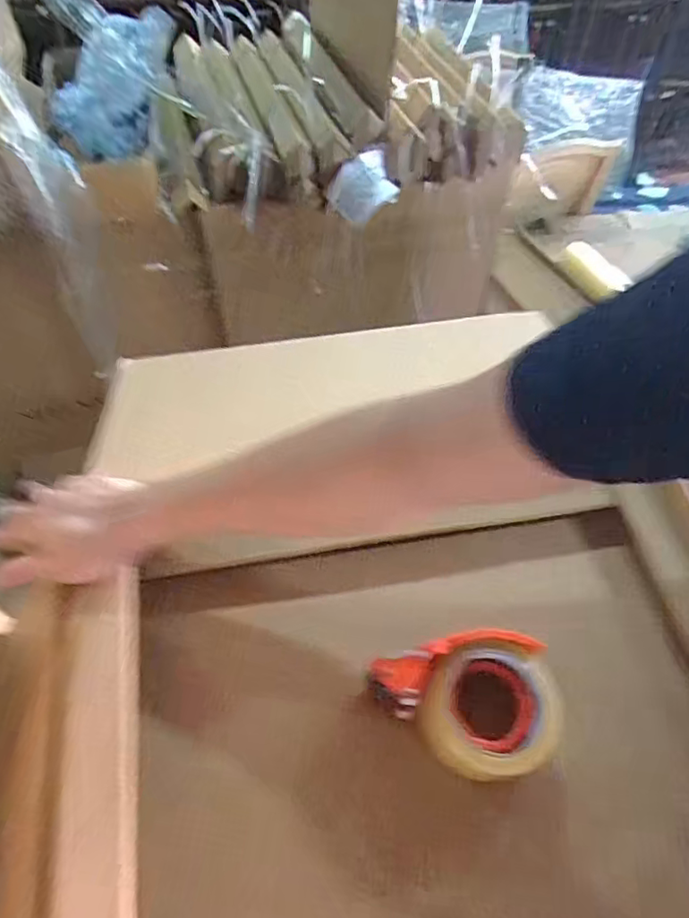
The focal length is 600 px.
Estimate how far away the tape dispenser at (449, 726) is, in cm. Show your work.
Edges: (370, 692), (559, 692)
Actual size ≈ 15.5 cm
Apparent size = 559 - 370 = 189 px
Depth = focal length · actual size / apparent size = 600 · 15.5 / 189 = 49.2 cm
